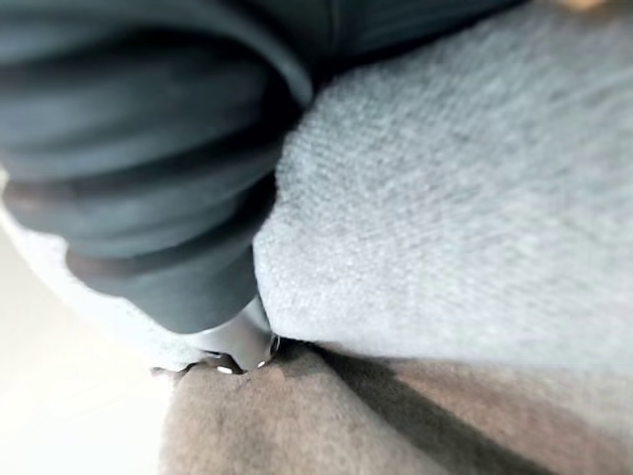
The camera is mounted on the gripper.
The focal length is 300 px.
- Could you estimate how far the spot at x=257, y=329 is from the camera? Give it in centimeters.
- 7.3 cm
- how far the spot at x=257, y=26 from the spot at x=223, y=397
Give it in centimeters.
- 7.8 cm
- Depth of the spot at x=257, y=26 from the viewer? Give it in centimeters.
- 3.2 cm
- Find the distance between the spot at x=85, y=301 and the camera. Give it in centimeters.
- 9.0 cm
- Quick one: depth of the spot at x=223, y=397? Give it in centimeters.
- 7.7 cm
